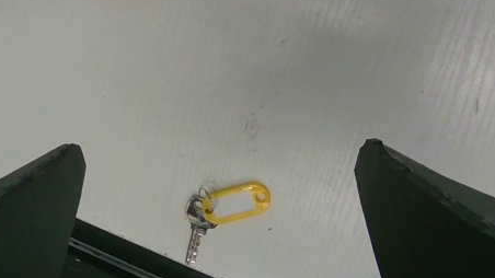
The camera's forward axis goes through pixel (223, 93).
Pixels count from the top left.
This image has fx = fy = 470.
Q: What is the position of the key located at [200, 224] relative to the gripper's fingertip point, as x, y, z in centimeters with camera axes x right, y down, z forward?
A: (-1.4, 7.5, 18.0)
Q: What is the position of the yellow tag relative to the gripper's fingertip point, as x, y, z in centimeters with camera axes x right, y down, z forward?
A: (2.1, 4.8, 16.4)
